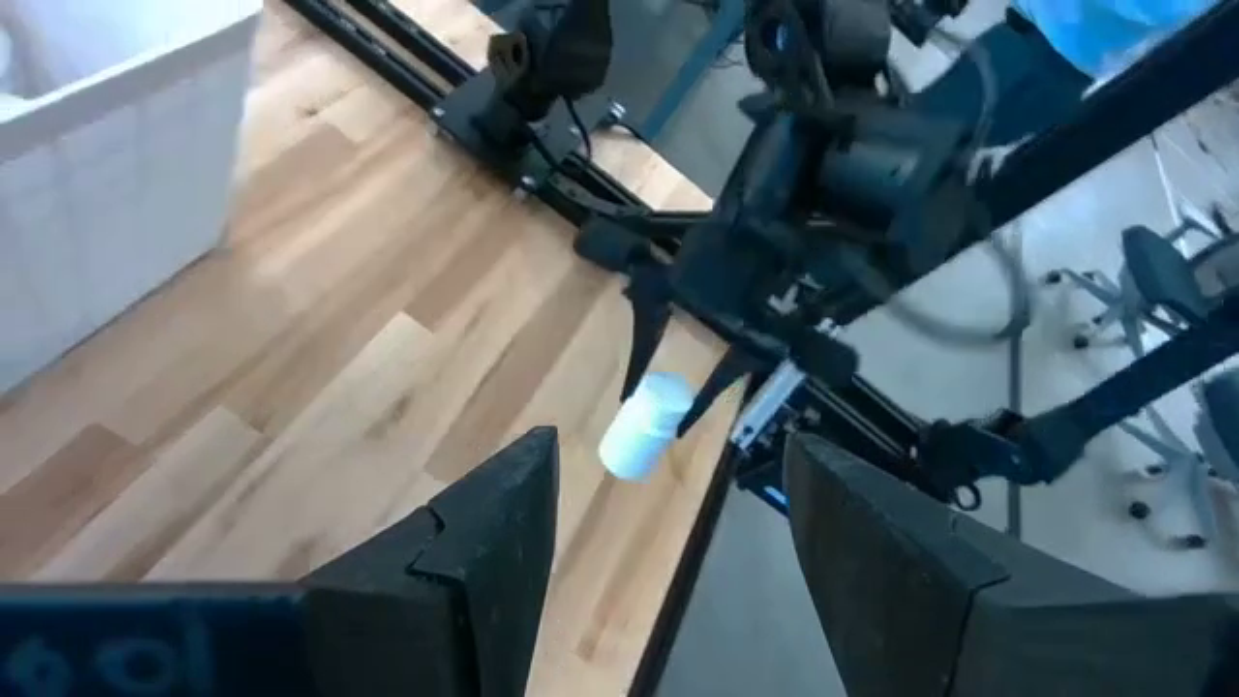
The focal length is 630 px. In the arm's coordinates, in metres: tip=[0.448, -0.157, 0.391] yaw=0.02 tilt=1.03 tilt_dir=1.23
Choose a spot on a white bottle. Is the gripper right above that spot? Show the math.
White bottle: pixel (639, 436)
Spot straight below the gripper: (327, 680)
Offset right in the picture ≈ 0.140 m
Offset up in the picture ≈ 0.140 m
Picture right, in the arm's axes = (cos(yaw), sin(yaw)) = (cos(0.02), sin(0.02)) = (1.000, 0.020)
Picture up, in the arm's axes = (-sin(yaw), cos(yaw)) = (-0.020, 1.000)
Move = offset right × picture right + offset up × picture up = 0.140 × (1.000, 0.020) + 0.140 × (-0.020, 1.000) = (0.137, 0.143) m
Target = tip + move = (0.448, -0.157) + (0.137, 0.143) = (0.585, -0.014) m
Length of the move = √(0.137² + 0.143²) = 0.198 m
Lined up (within 0.02 m)? 0.198 ≥ 0.02, so no
